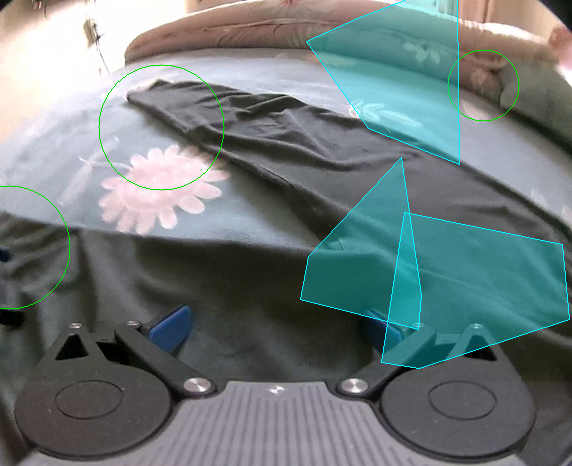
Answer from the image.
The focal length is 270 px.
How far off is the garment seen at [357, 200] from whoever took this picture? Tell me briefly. It's about 0.210 metres away.
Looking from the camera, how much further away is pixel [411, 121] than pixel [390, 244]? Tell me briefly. Roughly 0.145 metres.
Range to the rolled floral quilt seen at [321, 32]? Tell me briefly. Somewhere near 0.629 metres.
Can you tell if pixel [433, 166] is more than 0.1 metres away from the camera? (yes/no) yes
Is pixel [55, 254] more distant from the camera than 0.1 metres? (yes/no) yes
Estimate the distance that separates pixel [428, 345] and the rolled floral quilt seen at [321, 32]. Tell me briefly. About 0.899 metres.
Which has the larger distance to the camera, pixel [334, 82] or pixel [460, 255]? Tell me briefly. Pixel [334, 82] is the more distant one.
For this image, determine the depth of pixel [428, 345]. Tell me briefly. About 0.074 metres from the camera.
